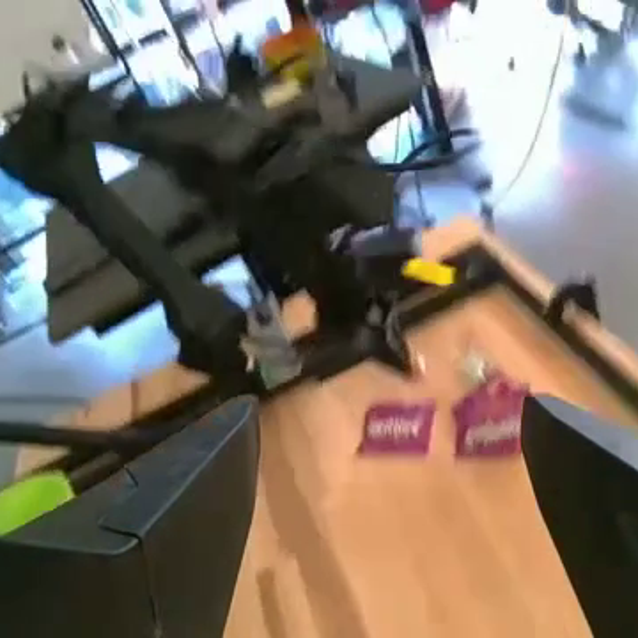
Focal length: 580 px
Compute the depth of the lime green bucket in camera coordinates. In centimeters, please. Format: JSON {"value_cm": 60.1}
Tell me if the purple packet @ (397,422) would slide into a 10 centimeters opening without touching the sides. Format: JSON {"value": true}
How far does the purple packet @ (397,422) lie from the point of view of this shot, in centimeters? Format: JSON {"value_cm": 65.1}
